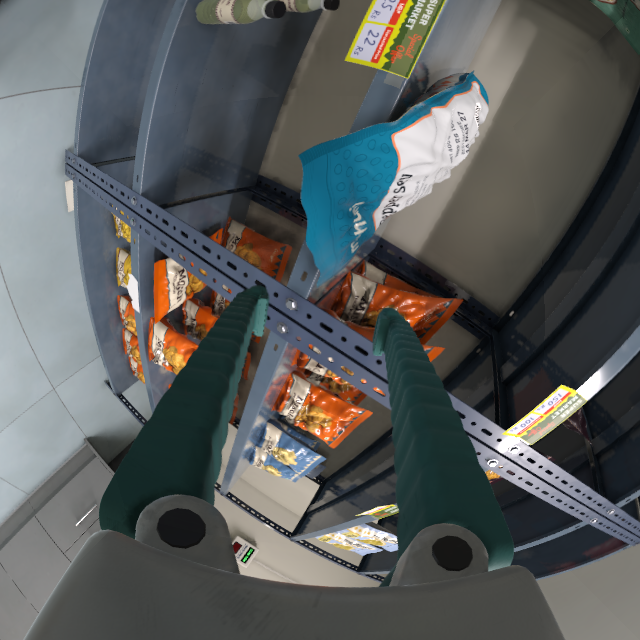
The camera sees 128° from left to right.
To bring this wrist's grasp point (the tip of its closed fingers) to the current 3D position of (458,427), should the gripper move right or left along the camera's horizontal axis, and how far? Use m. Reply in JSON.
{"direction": "right", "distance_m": 0.052}

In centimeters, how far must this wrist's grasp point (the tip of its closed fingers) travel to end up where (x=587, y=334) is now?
41.7

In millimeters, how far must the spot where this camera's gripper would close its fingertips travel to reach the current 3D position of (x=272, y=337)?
167

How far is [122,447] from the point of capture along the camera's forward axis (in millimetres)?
1739

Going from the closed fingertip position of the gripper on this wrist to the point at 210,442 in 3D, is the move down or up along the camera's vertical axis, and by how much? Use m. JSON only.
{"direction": "down", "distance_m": 0.037}

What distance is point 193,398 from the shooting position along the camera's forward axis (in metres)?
0.089

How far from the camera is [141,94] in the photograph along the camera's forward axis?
0.545 metres

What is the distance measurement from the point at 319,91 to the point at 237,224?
43.8cm

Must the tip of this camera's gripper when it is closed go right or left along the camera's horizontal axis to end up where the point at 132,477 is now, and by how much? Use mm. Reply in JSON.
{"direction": "left", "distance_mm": 45}

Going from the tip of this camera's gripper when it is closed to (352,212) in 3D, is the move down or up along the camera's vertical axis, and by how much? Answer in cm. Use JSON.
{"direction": "up", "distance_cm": 9.4}

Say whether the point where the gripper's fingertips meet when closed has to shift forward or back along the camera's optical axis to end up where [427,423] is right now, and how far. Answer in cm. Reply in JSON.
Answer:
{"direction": "back", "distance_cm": 20.4}

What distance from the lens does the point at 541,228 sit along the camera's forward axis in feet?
1.654

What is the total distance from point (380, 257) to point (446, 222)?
7.39 inches

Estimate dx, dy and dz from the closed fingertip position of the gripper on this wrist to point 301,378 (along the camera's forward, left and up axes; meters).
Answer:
(0.366, 0.046, -0.140)

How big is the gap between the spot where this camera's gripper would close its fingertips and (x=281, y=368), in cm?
24.4

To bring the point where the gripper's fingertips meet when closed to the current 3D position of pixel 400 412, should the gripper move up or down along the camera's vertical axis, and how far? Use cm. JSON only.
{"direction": "down", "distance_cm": 4.6}

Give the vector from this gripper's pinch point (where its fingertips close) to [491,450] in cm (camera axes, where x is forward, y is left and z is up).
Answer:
(5.5, -26.6, -20.4)

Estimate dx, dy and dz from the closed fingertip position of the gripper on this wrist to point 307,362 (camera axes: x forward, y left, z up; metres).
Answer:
(0.255, 0.026, -0.084)

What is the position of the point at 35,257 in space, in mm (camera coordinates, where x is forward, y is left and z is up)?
(610, 966, 212)

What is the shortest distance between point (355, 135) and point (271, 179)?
675 millimetres
